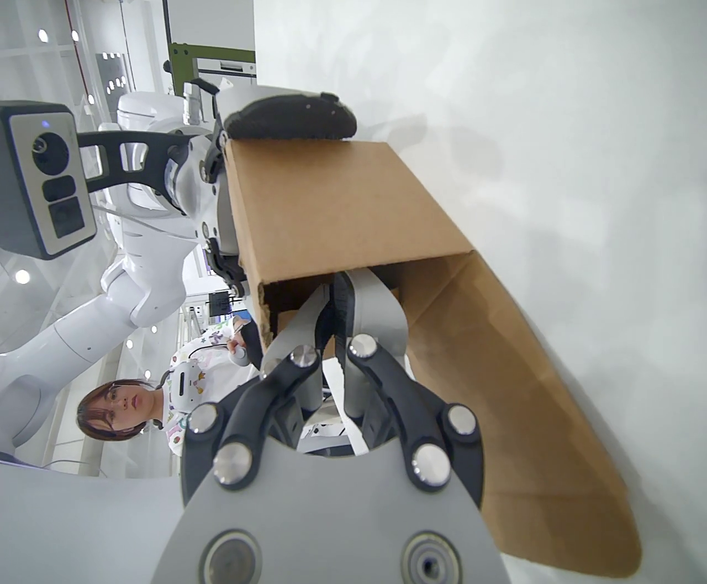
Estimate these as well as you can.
Input: Between the spot at <122, 531> and the spot at <280, 264>, which is further from where the shot was taken?
Output: spot at <122, 531>
Input: Which one's nearer, the spot at <86, 417> or the spot at <583, 243>?
Output: spot at <583, 243>
Input: Depth estimate for the spot at <534, 19>, please. In millimeters, please. Just the number.
Output: 65
Input: How far off is the spot at <280, 264> from the spot at <517, 446>? In millimeters, please. Just the number.
Output: 108
Input: Tell me the distance between the spot at <122, 531> and the spot at <86, 417>. In millimeters, please. Just the number.
Output: 628
Input: Determine whether the spot at <517, 446> is positioned at a distance of less than 70mm from the camera.
Output: No.
